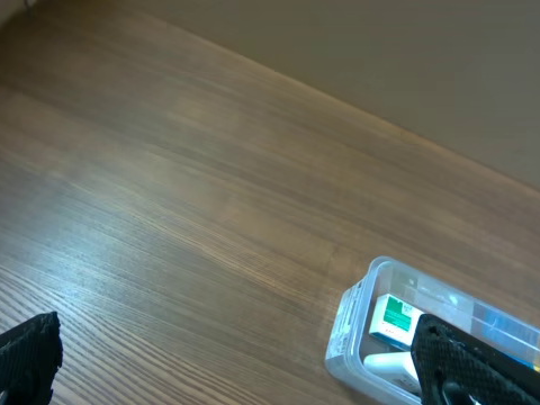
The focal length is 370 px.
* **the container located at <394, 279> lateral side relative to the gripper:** Right.
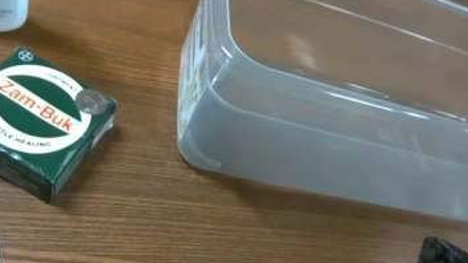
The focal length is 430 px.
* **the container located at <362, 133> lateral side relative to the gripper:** Right.
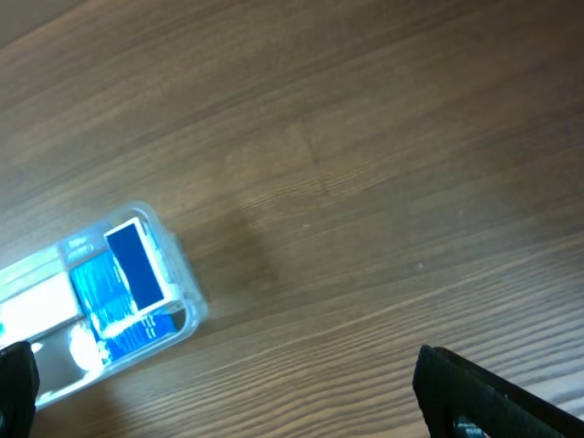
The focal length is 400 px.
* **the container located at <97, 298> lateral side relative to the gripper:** Left.
